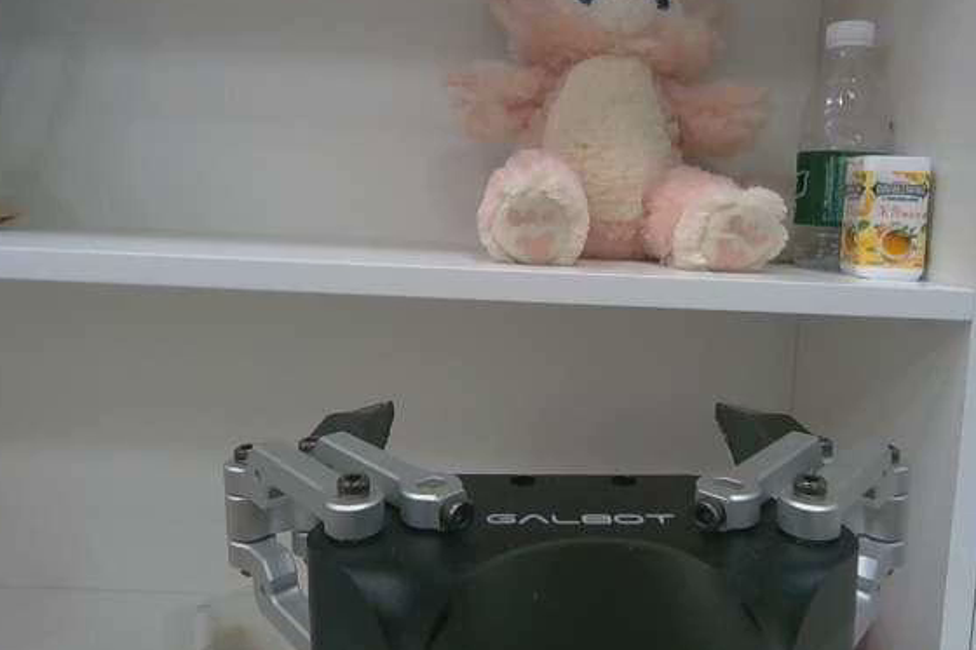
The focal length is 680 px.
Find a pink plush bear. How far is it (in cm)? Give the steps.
Position in the image: (607, 23)
Opposite edges: (476, 136), (734, 85)
Size in pixels = sqrt((734 - 476)^2 + (136 - 85)^2) = 263 px
True size ≈ 20.2 cm
Distance from the camera = focal length * true size / size in pixels = 680 * 20.2 / 263 = 52.2 cm
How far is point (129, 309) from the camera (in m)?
0.63
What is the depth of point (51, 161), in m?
0.62
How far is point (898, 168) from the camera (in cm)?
43.3
